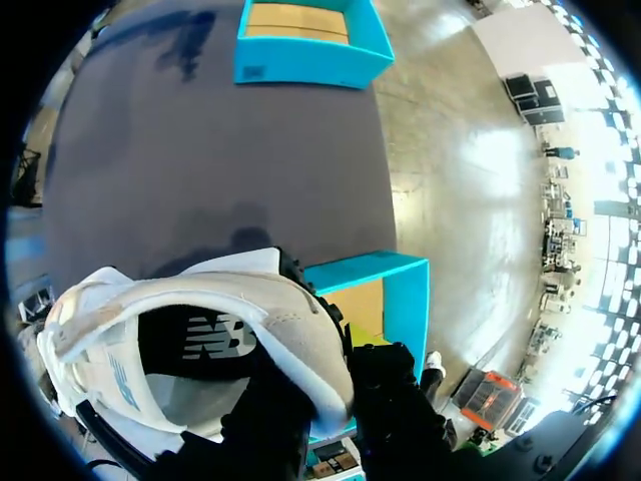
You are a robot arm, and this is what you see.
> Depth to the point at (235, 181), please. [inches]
approx. 13.4 inches
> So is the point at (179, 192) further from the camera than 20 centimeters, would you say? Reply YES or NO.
YES
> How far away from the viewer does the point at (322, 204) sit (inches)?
approx. 16.2 inches
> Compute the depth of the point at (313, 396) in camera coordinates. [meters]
approx. 0.061 meters
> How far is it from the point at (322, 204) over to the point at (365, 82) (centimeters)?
approx. 31.3 centimeters
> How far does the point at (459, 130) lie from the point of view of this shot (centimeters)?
approx. 174.0 centimeters
